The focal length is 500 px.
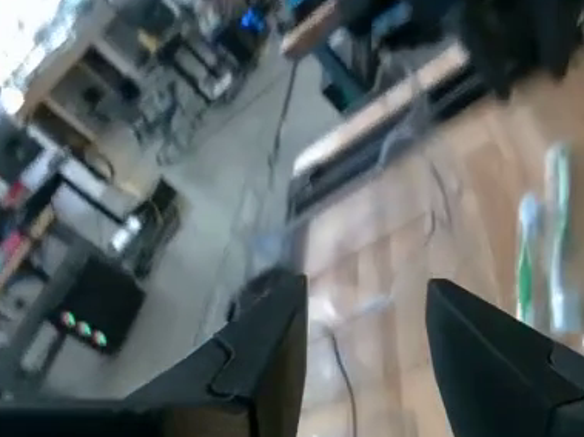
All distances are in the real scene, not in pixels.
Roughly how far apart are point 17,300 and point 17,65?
2.667 meters

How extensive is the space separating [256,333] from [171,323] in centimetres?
319.6

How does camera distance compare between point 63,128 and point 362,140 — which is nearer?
point 362,140

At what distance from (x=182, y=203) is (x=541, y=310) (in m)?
4.462

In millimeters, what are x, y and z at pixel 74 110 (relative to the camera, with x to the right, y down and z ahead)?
(-2385, -1197, 5650)

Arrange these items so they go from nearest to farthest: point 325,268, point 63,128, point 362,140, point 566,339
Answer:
point 566,339 < point 325,268 < point 362,140 < point 63,128

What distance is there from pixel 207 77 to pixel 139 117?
92.4 centimetres

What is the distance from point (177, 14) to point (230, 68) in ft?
2.667

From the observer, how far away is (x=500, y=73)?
0.246m

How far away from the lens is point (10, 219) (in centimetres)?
398.6

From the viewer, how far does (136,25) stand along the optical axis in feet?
18.722

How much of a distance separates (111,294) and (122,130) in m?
2.932

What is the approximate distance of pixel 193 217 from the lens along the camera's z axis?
4.182 metres

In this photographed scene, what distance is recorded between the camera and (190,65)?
19.580ft

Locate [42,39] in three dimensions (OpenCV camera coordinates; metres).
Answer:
(-2.612, -1.884, 5.392)

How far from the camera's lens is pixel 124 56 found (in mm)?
5771

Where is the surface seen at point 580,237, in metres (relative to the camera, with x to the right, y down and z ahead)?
(0.219, 0.015, 0.363)

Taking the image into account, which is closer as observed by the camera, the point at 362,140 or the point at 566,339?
the point at 566,339

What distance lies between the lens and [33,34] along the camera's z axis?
531.9 cm

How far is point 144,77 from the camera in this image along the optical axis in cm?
588.6

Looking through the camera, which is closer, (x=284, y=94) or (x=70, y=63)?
(x=284, y=94)

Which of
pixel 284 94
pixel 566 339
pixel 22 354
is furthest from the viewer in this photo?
pixel 284 94

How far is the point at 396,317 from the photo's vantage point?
452 mm
